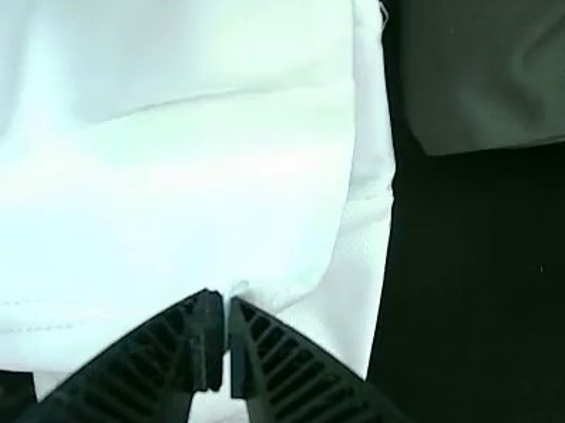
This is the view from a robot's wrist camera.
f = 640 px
(1) Estimate depth: the spot at pixel (510, 322).
Solution: 22.5 cm
(2) the spot at pixel (458, 295) further than 18 cm from cam
True or false?
Solution: true
(3) how far apart the spot at pixel (416, 96) and the spot at pixel (510, 322)
Solution: 9.2 cm
(4) Check whether the distance from the camera to the spot at pixel (495, 282) is below 40 cm. True or false?
Solution: true
